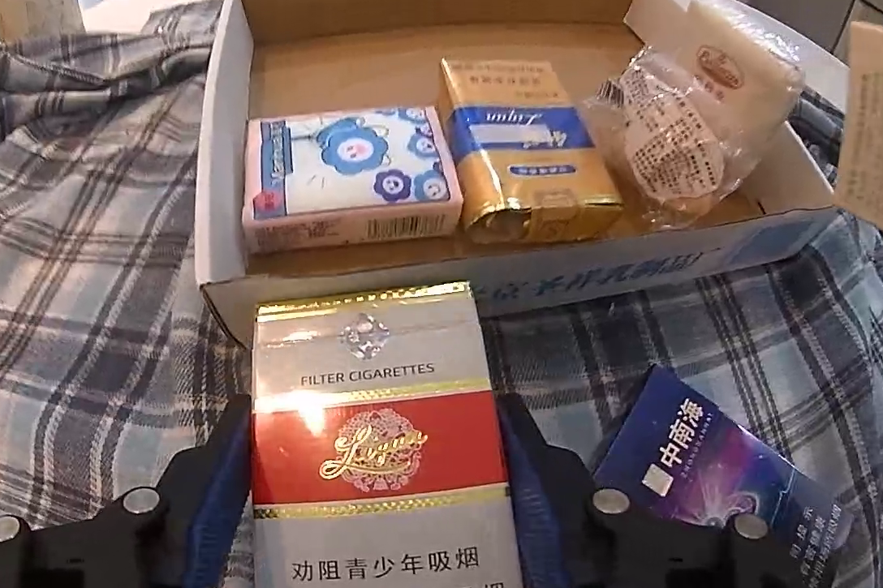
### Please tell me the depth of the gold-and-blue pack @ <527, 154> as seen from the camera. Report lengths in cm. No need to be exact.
The camera is 17 cm from the gold-and-blue pack @ <527, 154>.

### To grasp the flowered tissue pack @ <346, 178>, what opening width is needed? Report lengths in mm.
Best guess: 71 mm.

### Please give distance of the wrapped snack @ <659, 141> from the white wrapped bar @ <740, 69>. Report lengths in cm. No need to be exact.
I get 5 cm.

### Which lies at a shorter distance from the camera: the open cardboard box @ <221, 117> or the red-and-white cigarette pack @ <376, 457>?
The closer one is the red-and-white cigarette pack.

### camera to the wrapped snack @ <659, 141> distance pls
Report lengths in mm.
150 mm or so.

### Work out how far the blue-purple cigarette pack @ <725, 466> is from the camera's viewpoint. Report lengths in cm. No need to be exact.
Somewhere near 11 cm.

